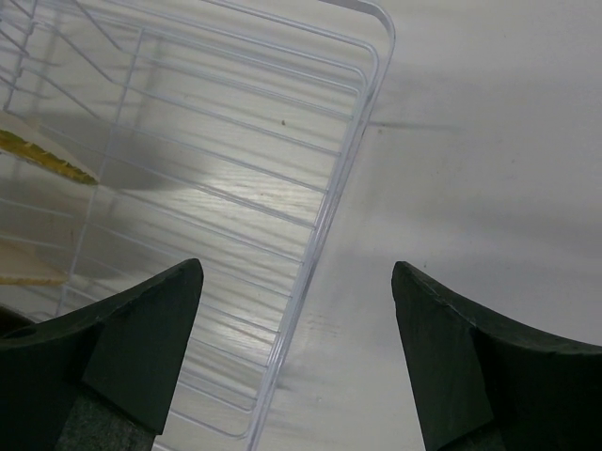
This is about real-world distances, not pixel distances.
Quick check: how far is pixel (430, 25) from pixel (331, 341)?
27 centimetres
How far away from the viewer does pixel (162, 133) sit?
32 centimetres
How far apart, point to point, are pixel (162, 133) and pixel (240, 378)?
23 centimetres
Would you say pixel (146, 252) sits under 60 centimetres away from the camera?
Yes
